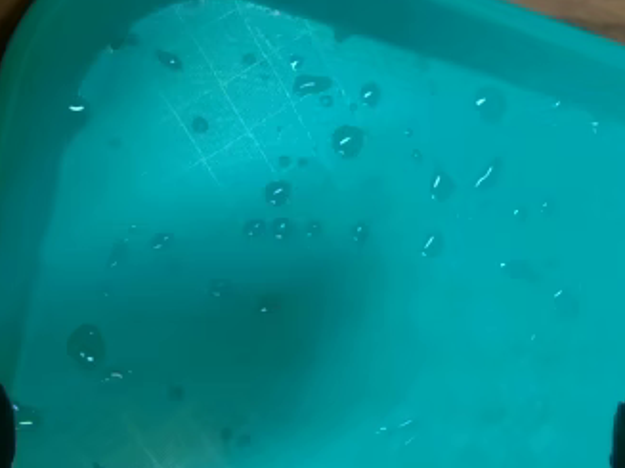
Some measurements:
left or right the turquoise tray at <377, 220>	right
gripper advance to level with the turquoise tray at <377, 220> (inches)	3.0
